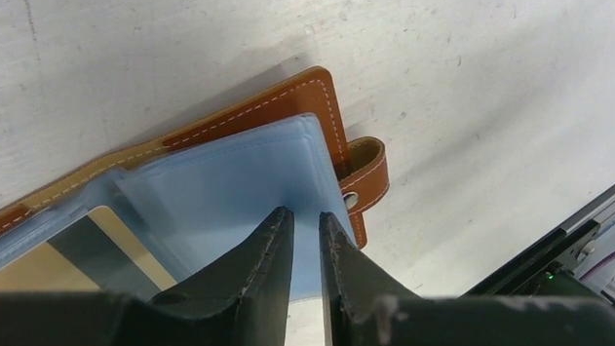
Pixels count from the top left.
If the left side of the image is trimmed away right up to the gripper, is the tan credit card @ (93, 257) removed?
yes
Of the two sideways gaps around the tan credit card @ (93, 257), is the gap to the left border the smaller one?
yes
